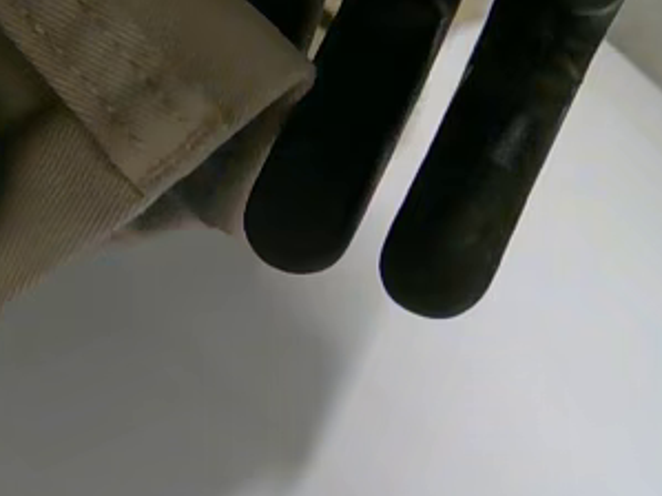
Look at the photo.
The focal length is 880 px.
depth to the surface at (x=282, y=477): 10.5 inches.
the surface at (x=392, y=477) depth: 11.5 inches.
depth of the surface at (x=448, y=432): 12.4 inches.
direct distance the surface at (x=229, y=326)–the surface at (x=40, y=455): 3.1 inches.
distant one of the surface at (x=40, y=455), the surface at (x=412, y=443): The surface at (x=412, y=443).
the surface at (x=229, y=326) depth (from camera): 11.2 inches.
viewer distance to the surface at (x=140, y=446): 9.7 inches.
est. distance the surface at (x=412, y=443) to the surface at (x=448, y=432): 0.7 inches.
